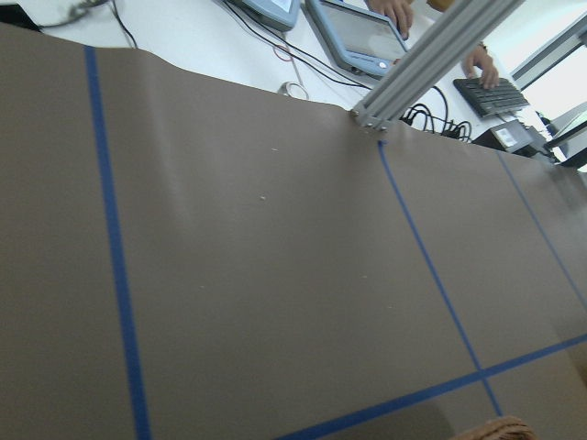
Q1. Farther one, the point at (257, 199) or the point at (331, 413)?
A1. point at (257, 199)

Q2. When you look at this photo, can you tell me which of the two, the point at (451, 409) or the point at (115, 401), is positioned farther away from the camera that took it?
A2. point at (451, 409)

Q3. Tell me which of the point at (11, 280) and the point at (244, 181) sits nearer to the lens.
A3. point at (11, 280)

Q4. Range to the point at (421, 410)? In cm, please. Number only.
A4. 43.9

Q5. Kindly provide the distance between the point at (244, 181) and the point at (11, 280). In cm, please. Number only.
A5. 23.3

